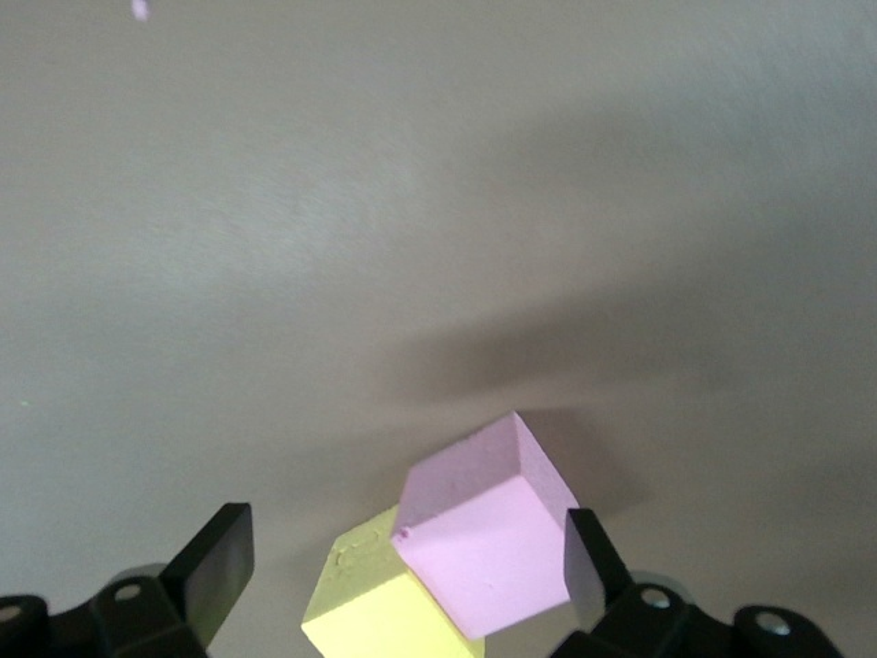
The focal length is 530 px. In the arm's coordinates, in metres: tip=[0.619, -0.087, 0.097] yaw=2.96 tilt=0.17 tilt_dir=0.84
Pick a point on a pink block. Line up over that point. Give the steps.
Pink block: pixel (485, 503)
Where the gripper would land: (439, 413)
Gap right in the picture ≈ 0.023 m
Gap up in the picture ≈ -0.014 m
Picture right, in the arm's axes = (cos(yaw), sin(yaw)) = (cos(2.96), sin(2.96)) = (-0.984, 0.181)
Picture up, in the arm's axes = (-sin(yaw), cos(yaw)) = (-0.181, -0.984)
Move = gap right × picture right + gap up × picture up = 0.023 × (-0.984, 0.181) + (-0.014) × (-0.181, -0.984) = (-0.020, 0.018) m
New position = tip + move = (0.619, -0.087) + (-0.020, 0.018) = (0.599, -0.069) m
Distance to move = √((-0.020)² + 0.018²) = 0.027 m
Lined up before moving (within 0.02 m)? 0.027 ≥ 0.02, so no
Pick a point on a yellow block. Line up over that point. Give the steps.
Yellow block: pixel (370, 609)
Where the gripper would land: (439, 413)
Gap right in the picture ≈ -0.026 m
Gap up in the picture ≈ -0.065 m
Picture right, in the arm's axes = (cos(yaw), sin(yaw)) = (cos(2.96), sin(2.96)) = (-0.984, 0.181)
Picture up, in the arm's axes = (-sin(yaw), cos(yaw)) = (-0.181, -0.984)
Move = gap right × picture right + gap up × picture up = -0.026 × (-0.984, 0.181) + (-0.065) × (-0.181, -0.984) = (0.037, 0.059) m
New position = tip + move = (0.619, -0.087) + (0.037, 0.059) = (0.656, -0.028) m
Distance to move = √(0.037² + 0.059²) = 0.070 m
Lined up before moving (within 0.02 m)? 0.070 ≥ 0.02, so no
